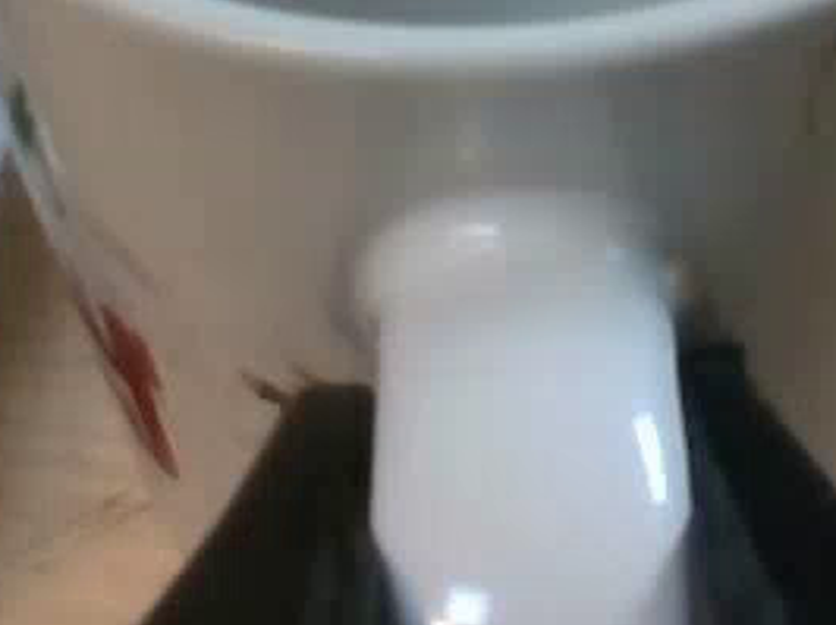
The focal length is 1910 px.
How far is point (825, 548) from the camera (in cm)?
8.6
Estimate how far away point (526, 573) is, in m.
0.095
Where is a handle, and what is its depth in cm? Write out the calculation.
Location: (529, 447)
Endpoints: (375, 506), (686, 493)
Size in pixels = sqrt((686 - 375)**2 + (506 - 493)**2) = 311 px
Actual size ~ 1.6 cm
Distance from the camera = focal length * actual size / size in pixels = 1910 * 1.6 / 311 = 9.8 cm
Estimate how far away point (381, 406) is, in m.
0.104
